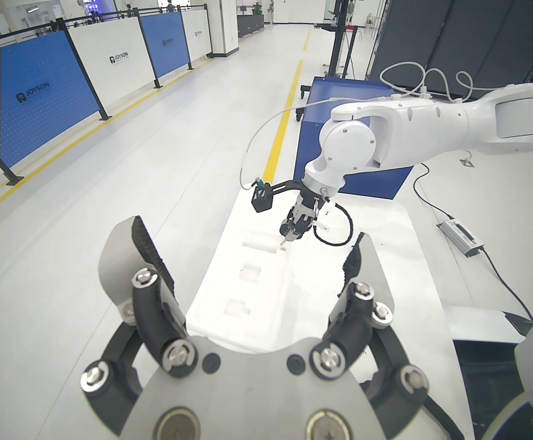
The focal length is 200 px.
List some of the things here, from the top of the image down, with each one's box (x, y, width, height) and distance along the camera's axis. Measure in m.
1. green potted plant: [252, 2, 10, 13]; 5.544 m
2. white barrier panel: [182, 9, 30, 52]; 4.203 m
3. blue barrier panel: [141, 12, 48, 66]; 3.497 m
4. white barrier panel: [69, 18, 85, 89]; 2.702 m
5. blue barrier panel: [293, 77, 119, 122]; 0.734 m
6. silver power adapter: [437, 219, 47, 39]; 1.210 m

